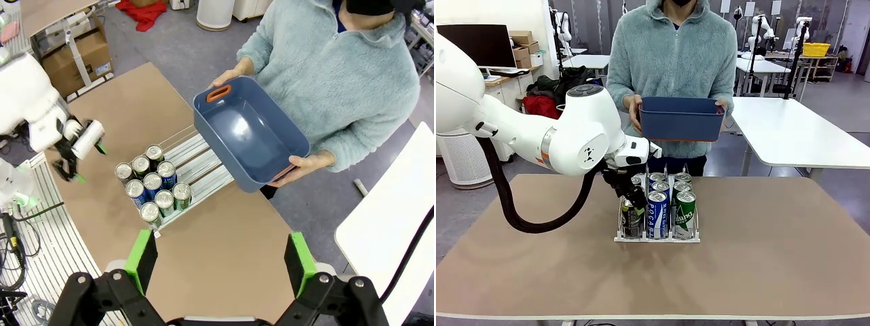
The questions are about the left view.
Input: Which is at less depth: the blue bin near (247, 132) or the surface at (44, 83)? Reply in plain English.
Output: From the camera's viewpoint, the closer of the blue bin near (247, 132) and the surface at (44, 83) is the surface at (44, 83).
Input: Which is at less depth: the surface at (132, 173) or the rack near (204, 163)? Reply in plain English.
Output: From the camera's viewpoint, the closer of the surface at (132, 173) and the rack near (204, 163) is the surface at (132, 173).
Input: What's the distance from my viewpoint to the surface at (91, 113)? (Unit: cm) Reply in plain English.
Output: The range from the camera to the surface at (91, 113) is 88.3 cm.
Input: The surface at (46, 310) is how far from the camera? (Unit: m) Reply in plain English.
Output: The z-distance from the camera to the surface at (46, 310) is 0.666 m.
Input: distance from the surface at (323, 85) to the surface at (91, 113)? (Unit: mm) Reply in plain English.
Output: The distance from the surface at (323, 85) to the surface at (91, 113) is 839 mm.
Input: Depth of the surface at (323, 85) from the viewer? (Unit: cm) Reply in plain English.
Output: Relative to the camera, the surface at (323, 85) sits at a depth of 56.2 cm.
